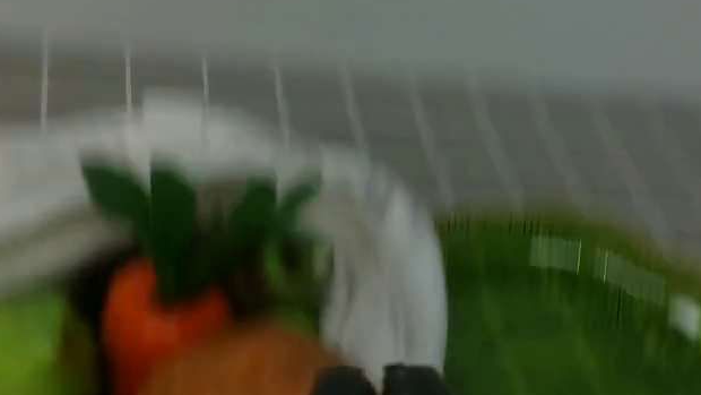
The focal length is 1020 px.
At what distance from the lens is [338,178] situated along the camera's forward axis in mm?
336

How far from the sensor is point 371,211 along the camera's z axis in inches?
13.27

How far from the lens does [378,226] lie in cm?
33.6

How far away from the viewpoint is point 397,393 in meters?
0.106

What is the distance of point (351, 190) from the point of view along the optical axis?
0.337 metres

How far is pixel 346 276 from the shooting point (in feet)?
1.082
